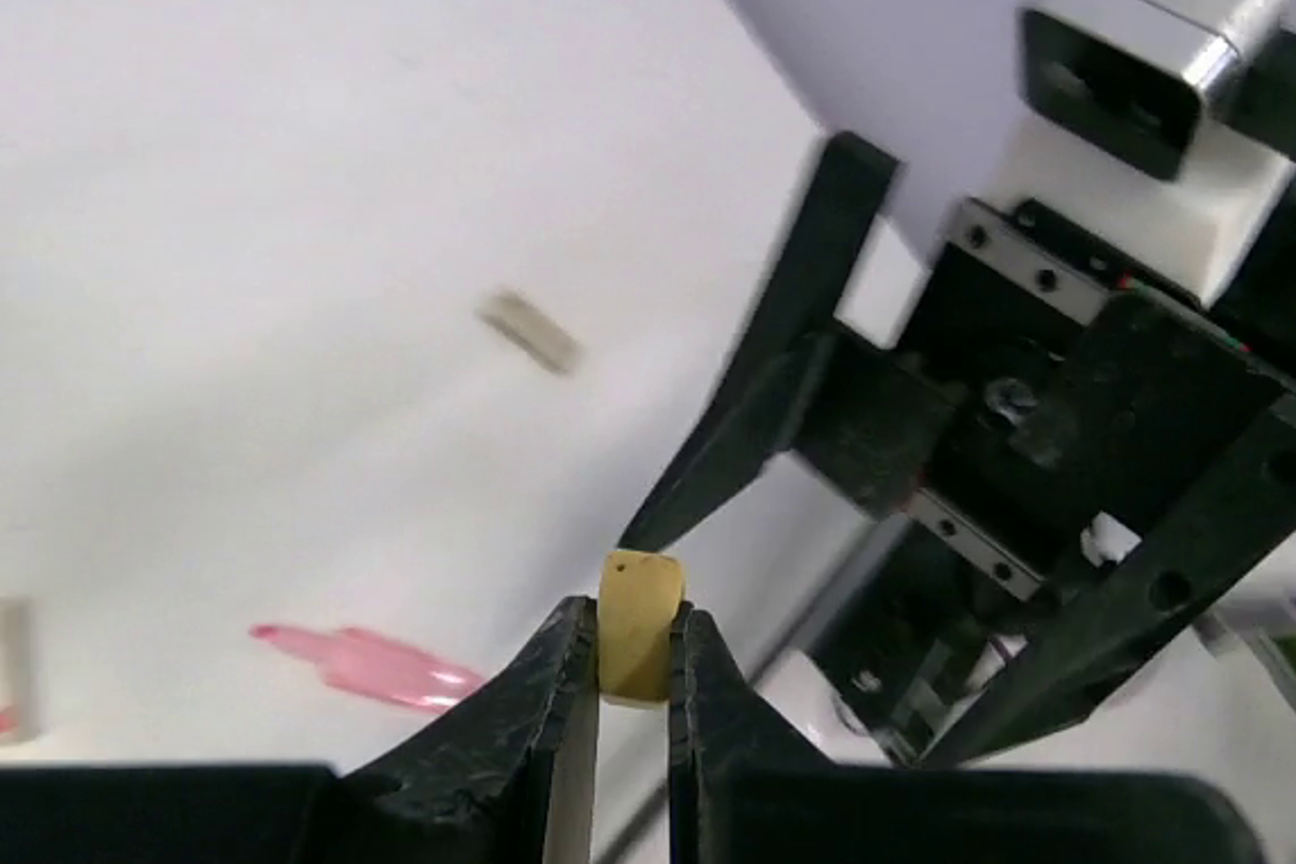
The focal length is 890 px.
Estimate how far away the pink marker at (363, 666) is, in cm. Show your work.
Actual size ≈ 2.7 cm
Opposite edges: (357, 693), (372, 634)
Apparent size = √((372 - 357)² + (693 - 634)²) = 61 px
Distance = focal length · actual size / apparent size = 890 · 2.7 / 61 = 39.4 cm
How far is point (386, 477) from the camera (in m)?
0.441
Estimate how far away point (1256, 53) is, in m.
0.173
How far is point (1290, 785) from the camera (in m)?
0.781
